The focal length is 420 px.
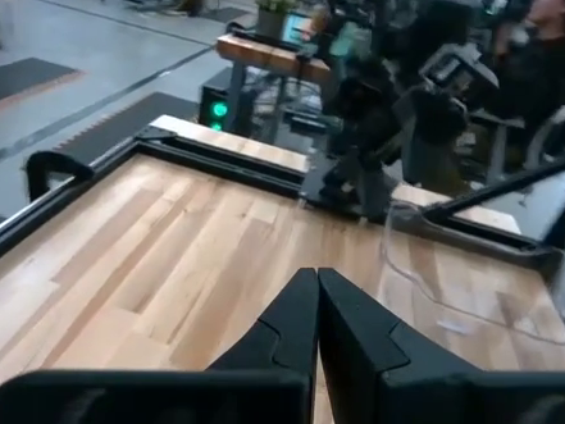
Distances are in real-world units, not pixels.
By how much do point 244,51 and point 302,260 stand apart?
1.343m

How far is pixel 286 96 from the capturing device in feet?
9.115

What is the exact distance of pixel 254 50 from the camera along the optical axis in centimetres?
169.9

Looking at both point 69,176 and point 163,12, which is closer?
point 69,176

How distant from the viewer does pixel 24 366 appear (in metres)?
0.379

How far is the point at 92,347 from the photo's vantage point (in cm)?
41.1

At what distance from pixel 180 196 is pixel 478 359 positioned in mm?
483

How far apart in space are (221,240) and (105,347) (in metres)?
0.227

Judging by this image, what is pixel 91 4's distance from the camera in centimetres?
521.0

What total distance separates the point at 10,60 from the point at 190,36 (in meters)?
2.261

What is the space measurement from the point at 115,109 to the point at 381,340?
10.711 feet

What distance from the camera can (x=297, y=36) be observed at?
6.167 feet

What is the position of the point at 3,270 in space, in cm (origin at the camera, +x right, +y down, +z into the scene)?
(-31.7, 6.7, 46.6)

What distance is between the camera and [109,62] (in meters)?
3.794

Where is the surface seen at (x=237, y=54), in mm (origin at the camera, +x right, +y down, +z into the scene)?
(-186, -651, 1718)

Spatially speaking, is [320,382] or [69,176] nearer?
[320,382]

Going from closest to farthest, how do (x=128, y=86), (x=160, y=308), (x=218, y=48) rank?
(x=160, y=308) → (x=218, y=48) → (x=128, y=86)

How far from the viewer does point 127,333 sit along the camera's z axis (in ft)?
1.422

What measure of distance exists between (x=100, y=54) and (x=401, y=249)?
4.058m

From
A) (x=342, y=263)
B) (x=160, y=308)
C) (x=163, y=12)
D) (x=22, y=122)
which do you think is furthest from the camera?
(x=163, y=12)

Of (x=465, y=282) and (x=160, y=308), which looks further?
(x=465, y=282)

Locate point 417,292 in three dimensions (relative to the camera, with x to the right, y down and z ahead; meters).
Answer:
(0.191, 0.115, 0.588)

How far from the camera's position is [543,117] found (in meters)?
1.796
